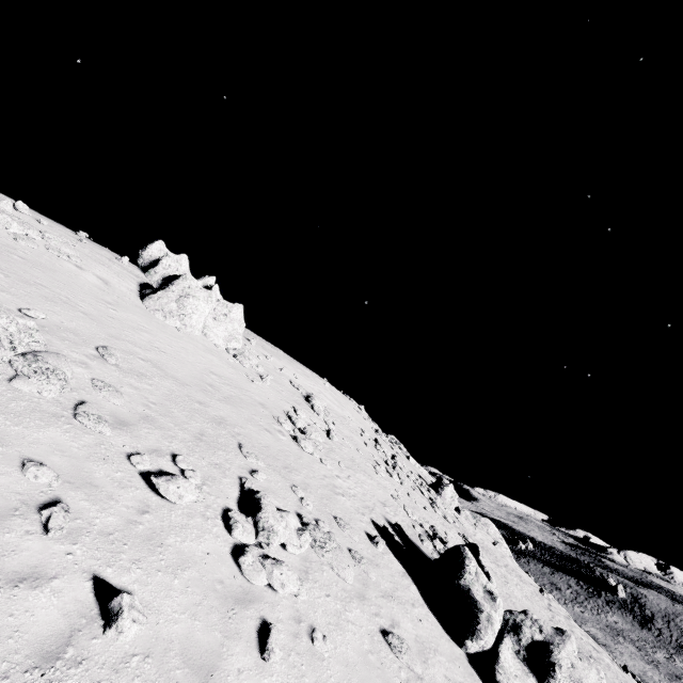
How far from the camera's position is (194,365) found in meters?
16.2

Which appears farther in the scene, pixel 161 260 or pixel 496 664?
pixel 161 260

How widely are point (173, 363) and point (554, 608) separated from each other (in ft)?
117

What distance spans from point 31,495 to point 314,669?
20.8ft

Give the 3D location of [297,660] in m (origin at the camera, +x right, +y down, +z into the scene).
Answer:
(-0.88, 6.36, 6.82)

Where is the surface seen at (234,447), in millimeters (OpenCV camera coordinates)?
(-3882, 3843, 12359)

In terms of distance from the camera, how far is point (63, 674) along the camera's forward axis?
4371 mm

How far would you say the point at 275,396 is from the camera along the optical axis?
2081 centimetres

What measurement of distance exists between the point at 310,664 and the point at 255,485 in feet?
16.9

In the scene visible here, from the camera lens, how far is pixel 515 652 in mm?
11508

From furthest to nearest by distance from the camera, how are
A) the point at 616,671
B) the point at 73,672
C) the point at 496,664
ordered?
the point at 616,671 > the point at 496,664 > the point at 73,672

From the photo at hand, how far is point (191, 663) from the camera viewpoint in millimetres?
5477

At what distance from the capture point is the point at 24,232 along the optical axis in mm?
15766

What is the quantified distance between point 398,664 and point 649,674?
80.0m

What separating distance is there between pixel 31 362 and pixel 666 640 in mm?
118327

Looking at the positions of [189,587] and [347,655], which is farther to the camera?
[347,655]

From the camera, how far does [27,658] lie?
4281 mm

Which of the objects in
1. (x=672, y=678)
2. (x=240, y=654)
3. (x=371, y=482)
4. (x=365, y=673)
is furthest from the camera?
(x=672, y=678)

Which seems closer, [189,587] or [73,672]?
[73,672]

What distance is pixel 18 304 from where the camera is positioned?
35.4 feet

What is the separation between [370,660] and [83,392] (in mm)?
9987

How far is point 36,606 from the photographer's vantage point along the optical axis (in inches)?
189

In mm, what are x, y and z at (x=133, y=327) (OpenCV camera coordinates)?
(-9264, -643, 15242)
